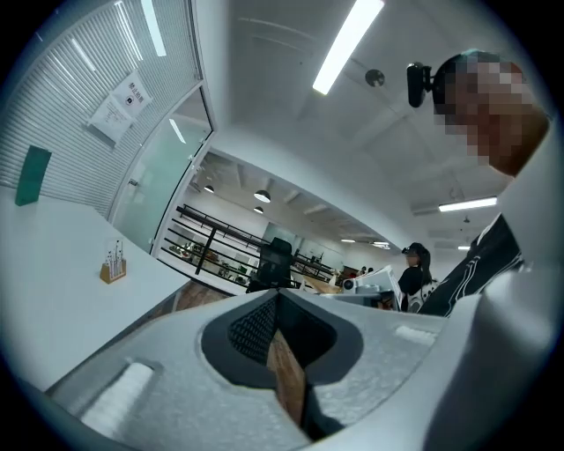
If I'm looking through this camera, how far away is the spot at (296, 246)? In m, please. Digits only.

5.079

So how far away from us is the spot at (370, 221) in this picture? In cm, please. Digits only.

263.5

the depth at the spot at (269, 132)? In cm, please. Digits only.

222.5

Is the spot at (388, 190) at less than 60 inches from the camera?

no

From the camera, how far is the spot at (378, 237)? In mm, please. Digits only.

2843

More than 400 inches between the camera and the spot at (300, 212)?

no

